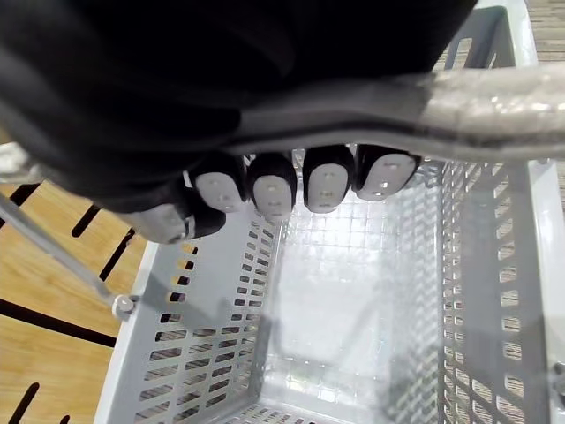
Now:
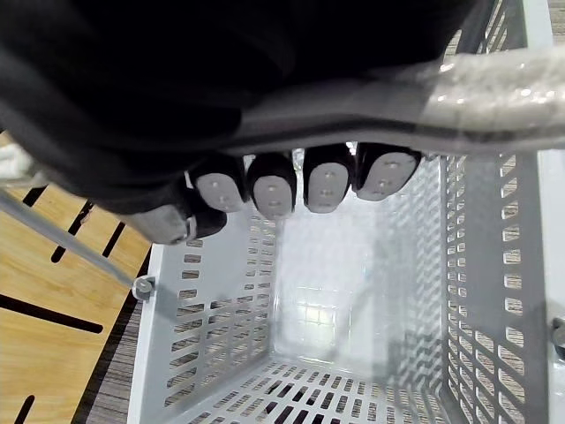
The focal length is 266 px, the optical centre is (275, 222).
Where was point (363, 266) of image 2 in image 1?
[427, 321]
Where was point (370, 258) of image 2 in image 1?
[436, 313]
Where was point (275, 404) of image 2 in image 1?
out of view
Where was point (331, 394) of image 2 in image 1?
out of view
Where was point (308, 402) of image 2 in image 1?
out of view
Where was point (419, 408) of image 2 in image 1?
out of view
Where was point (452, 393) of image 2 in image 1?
out of view
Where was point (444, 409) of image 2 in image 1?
out of view
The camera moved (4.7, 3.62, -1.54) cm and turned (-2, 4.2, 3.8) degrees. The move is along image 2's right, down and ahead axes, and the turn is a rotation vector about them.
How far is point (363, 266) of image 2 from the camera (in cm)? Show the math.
In image 1: (427, 321)
Lens distortion: small
With the camera's turn undone = (427, 321) rotated by (2, -4.2, -3.8) degrees = (406, 298)
Parallax in x = 406 - 363 = 43 px
Pixels from centre = 406 - 275 = 131 px
Depth = (focal length × move right - pixels from centre × move ahead) / parallax = (266 × 4.7 - 131 × (-1.54)) / 43 = (1250.2 - (-201.74)) / 43 = 1451.94 / 43 = 33.8 cm
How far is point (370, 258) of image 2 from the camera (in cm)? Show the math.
In image 1: (436, 313)
Lens distortion: small
With the camera's turn undone = (436, 313) rotated by (2, -4.2, -3.8) degrees = (414, 290)
Parallax in x = 414 - 370 = 44 px
Pixels from centre = 414 - 275 = 139 px
Depth = (focal length × move right - pixels from centre × move ahead) / parallax = (266 × 4.7 - 139 × (-1.54)) / 44 = (1250.2 - (-214.06)) / 44 = 1464.26 / 44 = 33.3 cm
